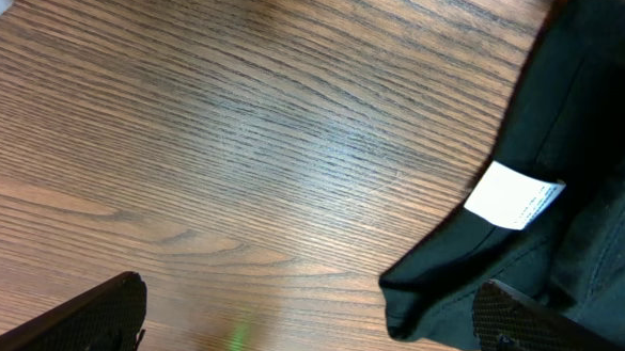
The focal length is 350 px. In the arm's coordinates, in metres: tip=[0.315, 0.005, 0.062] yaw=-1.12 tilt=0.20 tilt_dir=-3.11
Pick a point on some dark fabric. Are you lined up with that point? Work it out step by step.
Dark fabric: pixel (575, 137)
Going straight down, the gripper lands at: (324, 150)
Offset right in the image ≈ 0.099 m
Offset up in the image ≈ 0.014 m
Image right, in the arm's axes = (cos(yaw), sin(yaw)) = (cos(-1.12), sin(-1.12)) = (0.436, -0.900)
Image up, in the arm's axes = (-sin(yaw), cos(yaw)) = (0.900, 0.436)
Move = offset right × image right + offset up × image up = 0.099 × (0.436, -0.900) + 0.014 × (0.900, 0.436) = (0.056, -0.083) m
Goal = tip + move = (0.315, 0.005) + (0.056, -0.083) = (0.371, -0.078) m
Distance to move = √(0.056² + (-0.083)²) = 0.100 m
Lined up (within 0.02 m)? 0.100 ≥ 0.02, so no
